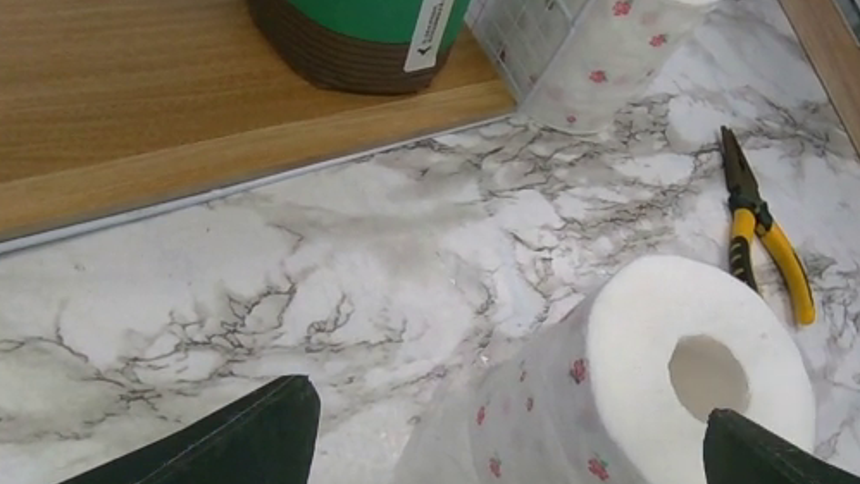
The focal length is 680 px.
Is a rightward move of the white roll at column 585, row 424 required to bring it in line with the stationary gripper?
Nope.

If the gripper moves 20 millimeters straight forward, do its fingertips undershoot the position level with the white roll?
Yep.

